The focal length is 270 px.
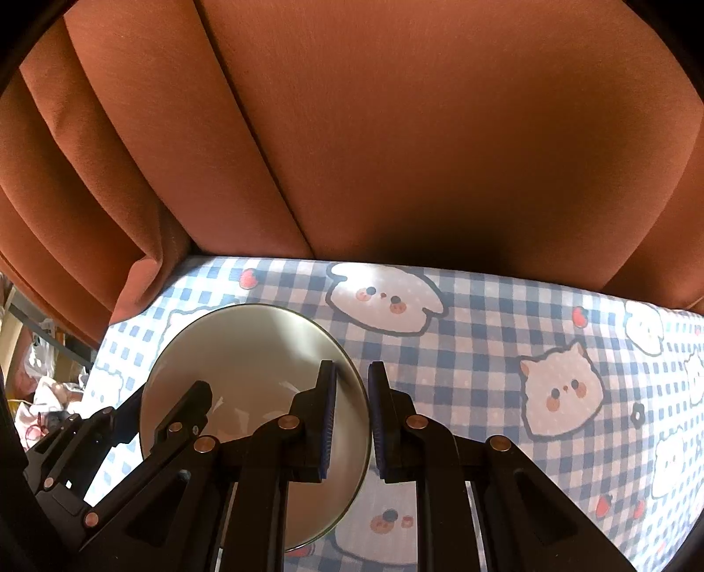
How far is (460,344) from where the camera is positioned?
0.674 feet

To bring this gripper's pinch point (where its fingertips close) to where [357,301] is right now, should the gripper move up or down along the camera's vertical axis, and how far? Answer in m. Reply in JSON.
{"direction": "up", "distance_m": 0.037}

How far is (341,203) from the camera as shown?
0.646 feet

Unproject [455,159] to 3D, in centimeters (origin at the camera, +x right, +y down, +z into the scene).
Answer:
(6.7, -9.0, 14.5)

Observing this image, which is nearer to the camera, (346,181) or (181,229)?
(346,181)

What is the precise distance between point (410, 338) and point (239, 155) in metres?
0.186

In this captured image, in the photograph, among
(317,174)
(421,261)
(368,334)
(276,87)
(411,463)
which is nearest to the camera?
(411,463)

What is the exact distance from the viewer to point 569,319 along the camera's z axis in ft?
0.666

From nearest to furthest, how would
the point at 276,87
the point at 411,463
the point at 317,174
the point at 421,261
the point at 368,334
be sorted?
the point at 411,463
the point at 276,87
the point at 317,174
the point at 368,334
the point at 421,261

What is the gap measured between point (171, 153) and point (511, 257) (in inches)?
11.45

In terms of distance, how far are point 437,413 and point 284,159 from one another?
0.208 meters

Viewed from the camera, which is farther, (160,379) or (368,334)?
(368,334)

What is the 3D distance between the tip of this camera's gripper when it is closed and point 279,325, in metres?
0.045

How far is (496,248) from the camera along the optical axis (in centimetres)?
21.1

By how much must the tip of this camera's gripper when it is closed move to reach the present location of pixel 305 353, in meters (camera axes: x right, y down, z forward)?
(-0.023, -0.011, 0.002)

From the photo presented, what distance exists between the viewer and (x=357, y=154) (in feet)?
0.507

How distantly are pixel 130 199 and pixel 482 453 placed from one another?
0.854 feet

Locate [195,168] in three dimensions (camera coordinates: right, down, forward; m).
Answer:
(-0.110, -0.095, 0.153)

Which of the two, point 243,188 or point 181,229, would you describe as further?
point 181,229

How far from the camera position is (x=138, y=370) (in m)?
0.211

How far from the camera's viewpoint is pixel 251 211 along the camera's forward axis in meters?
0.203

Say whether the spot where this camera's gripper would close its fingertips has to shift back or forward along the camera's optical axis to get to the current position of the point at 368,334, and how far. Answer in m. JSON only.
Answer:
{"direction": "forward", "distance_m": 0.088}

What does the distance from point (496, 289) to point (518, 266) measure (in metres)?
0.034

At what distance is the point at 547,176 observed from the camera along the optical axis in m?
0.135

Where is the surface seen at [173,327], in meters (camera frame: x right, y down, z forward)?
(-0.181, 0.027, 0.236)

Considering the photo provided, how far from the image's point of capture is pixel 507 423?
0.165 meters
